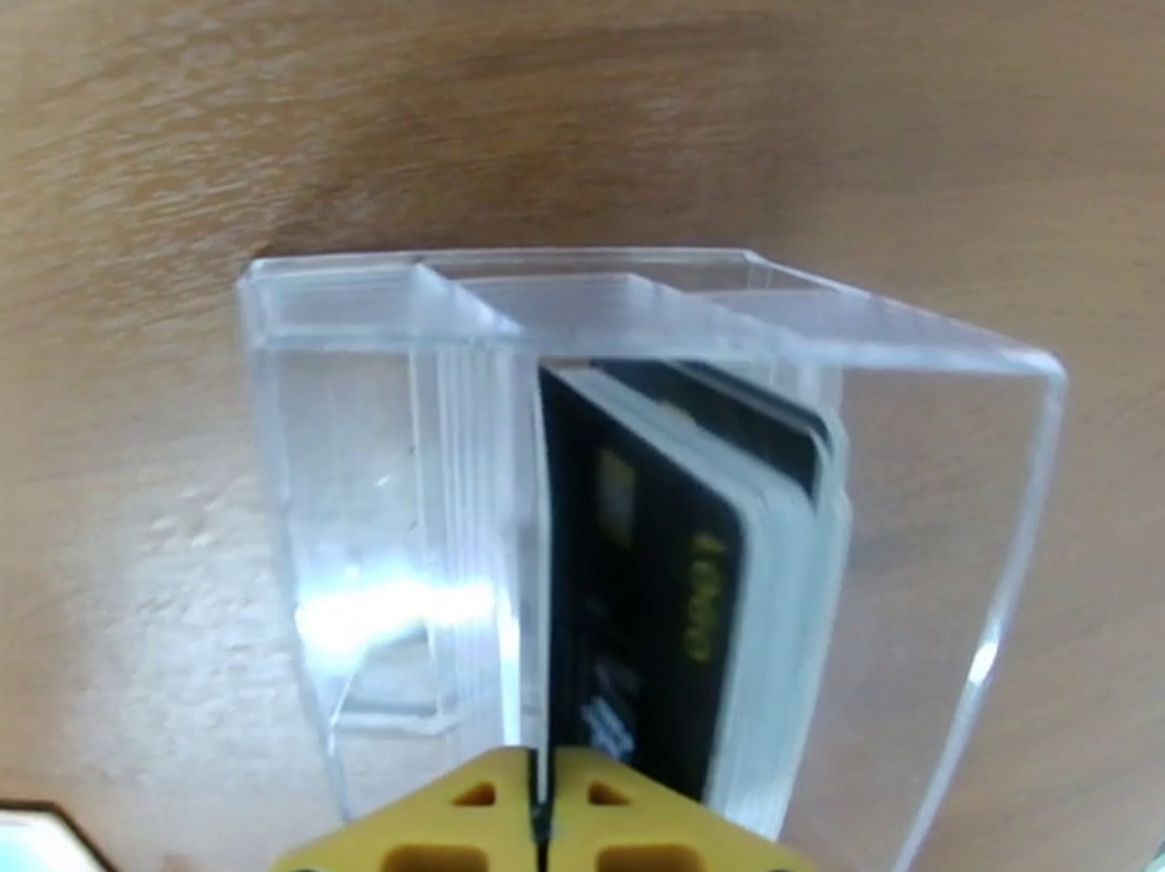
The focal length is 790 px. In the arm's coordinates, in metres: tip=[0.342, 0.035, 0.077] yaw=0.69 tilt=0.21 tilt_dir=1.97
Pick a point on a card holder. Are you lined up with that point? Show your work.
Card holder: at (397, 363)
Where the gripper would land: (555, 527)
Gap right in the image ≈ -0.028 m
Gap up in the image ≈ 0.035 m
Image right, in the arm's axes = (cos(yaw), sin(yaw)) = (cos(0.69), sin(0.69)) = (0.771, 0.637)
Image up, in the arm's axes = (-sin(yaw), cos(yaw)) = (-0.637, 0.771)
Move = gap right × image right + gap up × image up = -0.028 × (0.771, 0.637) + 0.035 × (-0.637, 0.771) = (-0.044, 0.009) m
Goal = tip + move = (0.342, 0.035) + (-0.044, 0.009) = (0.298, 0.044) m
Distance to move = √((-0.044)² + 0.009²) = 0.045 m
Lined up (within 0.02 m)? 0.045 ≥ 0.02, so no
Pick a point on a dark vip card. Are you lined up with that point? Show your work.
Dark vip card: at (649, 543)
Where the gripper would land: (555, 527)
Gap right in the image ≈ 0.009 m
Gap up in the image ≈ 0.026 m (measured in the arm's xy plane; from this camera angle, the point appears below the landing spot)
Image right, in the arm's axes = (cos(yaw), sin(yaw)) = (cos(0.69), sin(0.69)) = (0.771, 0.637)
Image up, in the arm's axes = (-sin(yaw), cos(yaw)) = (-0.637, 0.771)
Move = gap right × image right + gap up × image up = 0.009 × (0.771, 0.637) + 0.026 × (-0.637, 0.771) = (-0.010, 0.026) m
Goal = tip + move = (0.342, 0.035) + (-0.010, 0.026) = (0.332, 0.061) m
Distance to move = √((-0.010)² + 0.026²) = 0.028 m
Lined up (within 0.02 m)? 0.028 ≥ 0.02, so no
